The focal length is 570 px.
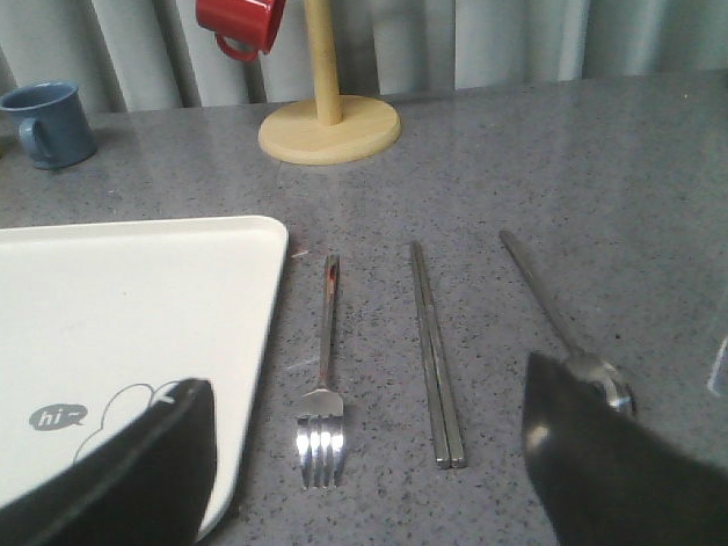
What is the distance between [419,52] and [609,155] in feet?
0.851

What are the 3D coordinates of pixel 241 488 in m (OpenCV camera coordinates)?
(-0.059, 0.104, 0.279)

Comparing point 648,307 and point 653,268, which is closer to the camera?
point 648,307

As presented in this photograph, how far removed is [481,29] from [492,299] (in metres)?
0.384

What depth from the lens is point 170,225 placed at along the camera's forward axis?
45.0 cm

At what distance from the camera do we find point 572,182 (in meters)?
0.476

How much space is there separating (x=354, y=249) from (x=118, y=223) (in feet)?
0.622

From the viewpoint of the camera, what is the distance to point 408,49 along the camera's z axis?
0.646m

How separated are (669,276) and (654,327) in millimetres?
54

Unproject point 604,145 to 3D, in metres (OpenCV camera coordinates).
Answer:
(0.220, -0.117, 0.523)

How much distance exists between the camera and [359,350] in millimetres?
344

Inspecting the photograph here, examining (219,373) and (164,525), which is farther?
(219,373)

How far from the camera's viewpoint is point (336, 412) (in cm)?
30.0

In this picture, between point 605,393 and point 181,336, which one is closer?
point 605,393

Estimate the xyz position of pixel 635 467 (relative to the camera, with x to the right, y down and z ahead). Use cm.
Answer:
(3.6, 2.6, 7.8)

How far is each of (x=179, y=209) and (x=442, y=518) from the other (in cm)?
34.2

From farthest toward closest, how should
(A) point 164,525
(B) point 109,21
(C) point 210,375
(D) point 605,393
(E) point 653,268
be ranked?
(B) point 109,21
(E) point 653,268
(C) point 210,375
(D) point 605,393
(A) point 164,525

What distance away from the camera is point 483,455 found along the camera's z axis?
284mm

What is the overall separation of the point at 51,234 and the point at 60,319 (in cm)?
10.5

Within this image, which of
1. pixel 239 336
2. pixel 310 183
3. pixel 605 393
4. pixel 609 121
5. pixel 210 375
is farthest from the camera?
pixel 609 121

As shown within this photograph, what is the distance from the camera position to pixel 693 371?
314 mm

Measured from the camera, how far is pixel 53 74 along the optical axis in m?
0.672

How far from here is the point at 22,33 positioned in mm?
637
